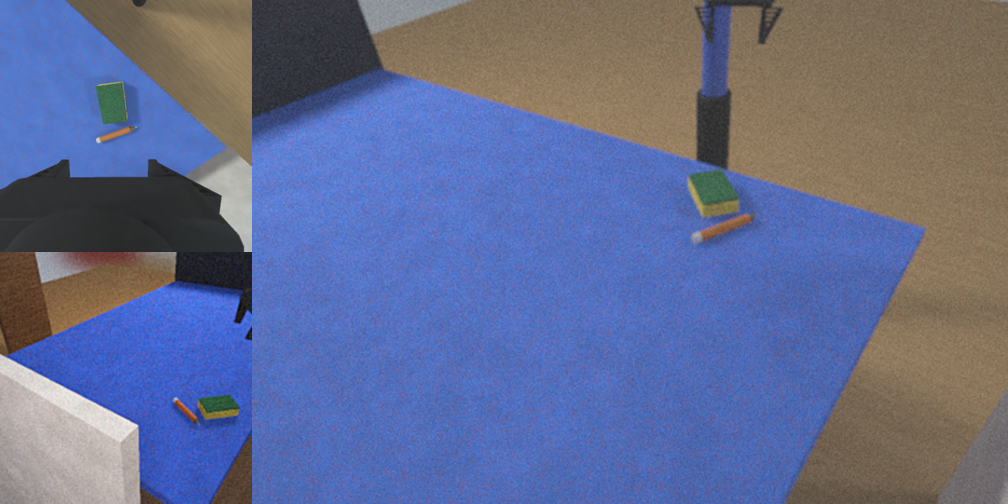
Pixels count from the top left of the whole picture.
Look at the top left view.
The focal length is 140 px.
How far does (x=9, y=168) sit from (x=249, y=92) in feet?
5.042

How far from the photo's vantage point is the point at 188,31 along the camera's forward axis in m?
0.951

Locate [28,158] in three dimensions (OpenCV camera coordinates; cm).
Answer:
(-37.7, 12.5, 51.6)

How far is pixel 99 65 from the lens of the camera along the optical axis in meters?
0.371

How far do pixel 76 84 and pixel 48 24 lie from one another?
152 mm

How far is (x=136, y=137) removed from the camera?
1.499 ft

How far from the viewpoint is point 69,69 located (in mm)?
378

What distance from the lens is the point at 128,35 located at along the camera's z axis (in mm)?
968

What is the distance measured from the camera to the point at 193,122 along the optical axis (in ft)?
1.403

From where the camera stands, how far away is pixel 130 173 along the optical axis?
51.9 cm

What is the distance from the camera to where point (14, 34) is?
1.137 ft

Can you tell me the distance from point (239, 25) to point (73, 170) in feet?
4.176

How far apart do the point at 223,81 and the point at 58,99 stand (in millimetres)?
1143

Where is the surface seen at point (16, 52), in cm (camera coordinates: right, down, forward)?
(-30.0, -19.8, 36.4)

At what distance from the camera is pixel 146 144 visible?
46.6 centimetres

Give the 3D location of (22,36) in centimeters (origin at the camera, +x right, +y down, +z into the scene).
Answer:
(-26.8, -23.1, 34.8)
